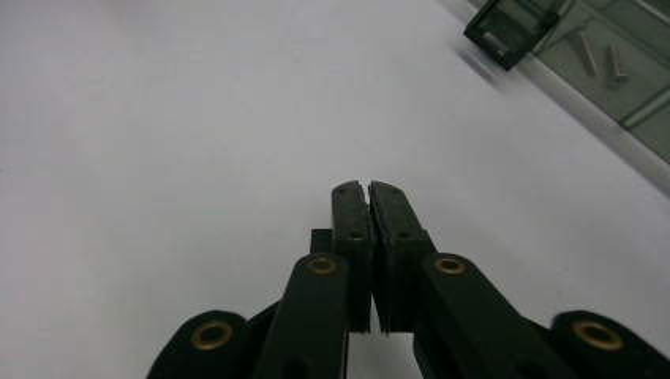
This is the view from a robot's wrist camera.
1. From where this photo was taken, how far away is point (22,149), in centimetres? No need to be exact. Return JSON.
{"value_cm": 15}
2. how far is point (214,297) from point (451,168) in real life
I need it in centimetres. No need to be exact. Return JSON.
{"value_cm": 10}
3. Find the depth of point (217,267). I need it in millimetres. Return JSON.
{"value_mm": 130}
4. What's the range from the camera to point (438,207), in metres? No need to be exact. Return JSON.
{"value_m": 0.13}
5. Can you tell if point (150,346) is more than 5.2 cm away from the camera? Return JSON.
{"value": true}
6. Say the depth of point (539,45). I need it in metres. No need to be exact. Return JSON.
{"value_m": 0.15}
